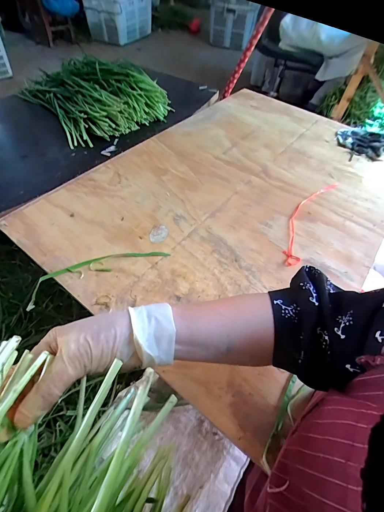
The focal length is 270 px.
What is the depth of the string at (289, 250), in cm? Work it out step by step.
Edges: (326, 186), (287, 266)
True size ~ 19.0 cm
Apparent size = sqrt((326 - 287)**2 + (266 - 186)**2) = 89 px
Depth = focal length * true size / apparent size = 270 * 19.0 / 89 = 57.6 cm
